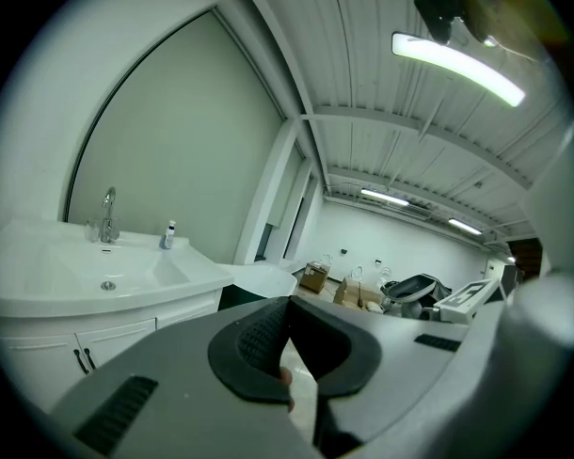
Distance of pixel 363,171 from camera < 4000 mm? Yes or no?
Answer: Yes
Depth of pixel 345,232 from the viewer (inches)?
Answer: Close to 153.9 in.
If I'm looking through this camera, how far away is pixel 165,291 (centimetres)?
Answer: Close to 33.3 cm.
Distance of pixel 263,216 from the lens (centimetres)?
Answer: I'd estimate 160.4 cm.
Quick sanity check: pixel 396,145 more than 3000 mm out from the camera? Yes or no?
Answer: No
